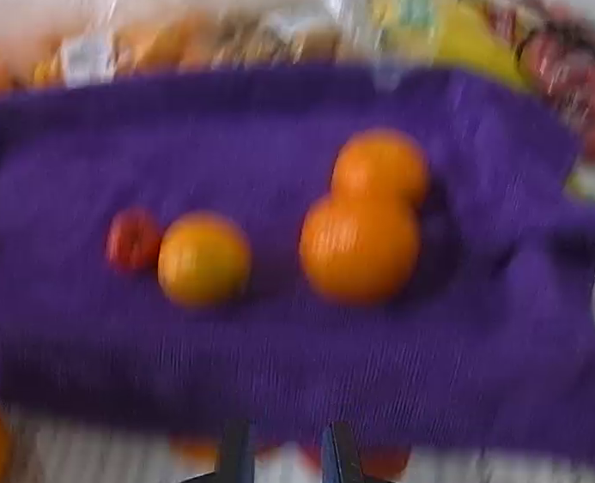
> Determine the distance from the spot at pixel (531,57) to the spot at pixel (1,106). Answer in centimetres. Digits only.
34.8
> Determine the distance from the spot at pixel (98,451) to the spot at pixel (171,320). Answer in centimetres. Digits only.
5.8
> Determine the distance from the spot at pixel (527,7) to the spot at pixel (228,299). Answer in centimetres. Digits only.
34.6
> Hey, which is nearer the camera, the spot at pixel (1,106) or the spot at pixel (171,320)?
spot at pixel (171,320)
> the spot at pixel (527,7) further than 20 centimeters from cam
Yes.
> Which is farther out, the spot at pixel (209,423) or the spot at pixel (228,299)?
spot at pixel (228,299)
